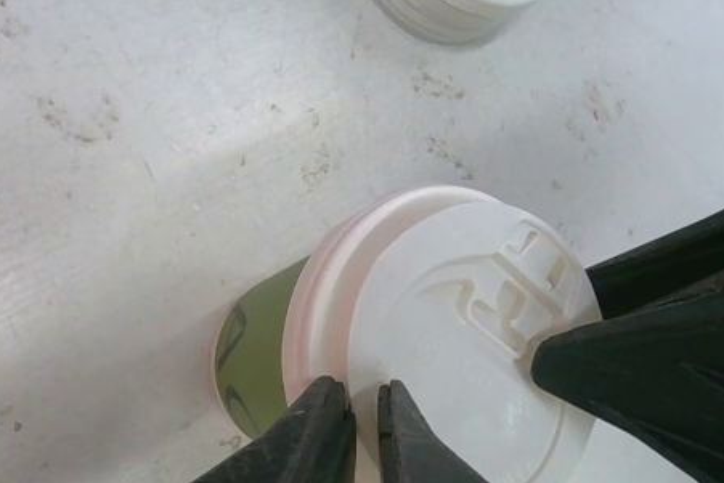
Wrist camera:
Moving a pointer rightward across the image, is the lidless green cup @ (249,377) reached after the white lid @ (442,305)? no
If you ran np.flipud on the photo, which side would the lidless green cup @ (249,377) appear on, left or right? left
